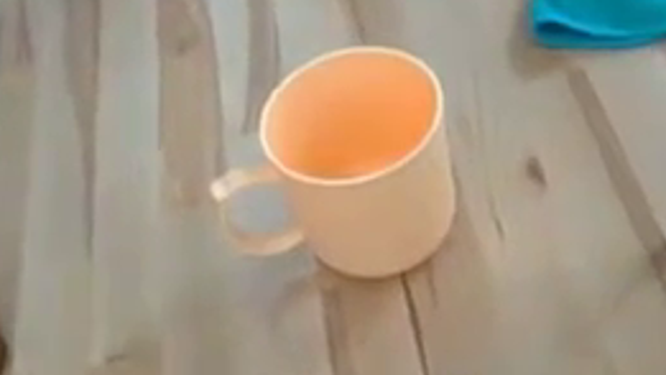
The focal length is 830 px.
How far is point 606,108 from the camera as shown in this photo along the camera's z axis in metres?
0.476

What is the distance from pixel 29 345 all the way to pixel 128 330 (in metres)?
0.060

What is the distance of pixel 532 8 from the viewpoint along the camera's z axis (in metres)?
0.538

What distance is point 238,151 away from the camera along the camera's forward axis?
0.517 meters

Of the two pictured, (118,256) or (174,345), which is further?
(118,256)

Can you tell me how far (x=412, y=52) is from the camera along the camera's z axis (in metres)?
0.540

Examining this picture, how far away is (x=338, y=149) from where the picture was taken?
44.0 centimetres

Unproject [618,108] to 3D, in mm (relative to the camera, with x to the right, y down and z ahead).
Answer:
(159, -43, 474)

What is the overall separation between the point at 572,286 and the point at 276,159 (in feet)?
0.519

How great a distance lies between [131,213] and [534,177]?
0.778ft

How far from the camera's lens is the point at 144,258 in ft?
1.570

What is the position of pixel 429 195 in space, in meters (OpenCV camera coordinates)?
(0.045, 0.004, 0.396)

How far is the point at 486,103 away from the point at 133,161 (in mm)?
221

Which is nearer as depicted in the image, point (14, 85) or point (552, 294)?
point (552, 294)

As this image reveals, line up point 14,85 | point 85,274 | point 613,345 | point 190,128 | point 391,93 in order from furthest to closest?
point 14,85 → point 190,128 → point 85,274 → point 391,93 → point 613,345

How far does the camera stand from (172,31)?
1.996ft

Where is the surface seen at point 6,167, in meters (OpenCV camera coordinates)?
(-0.218, -0.013, 0.556)

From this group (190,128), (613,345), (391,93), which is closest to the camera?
(613,345)

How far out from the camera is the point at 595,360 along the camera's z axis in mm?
380

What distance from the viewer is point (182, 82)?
0.571 m

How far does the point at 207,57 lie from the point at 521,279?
0.278m

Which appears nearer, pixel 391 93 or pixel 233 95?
pixel 391 93

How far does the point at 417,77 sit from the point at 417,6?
7.04 inches
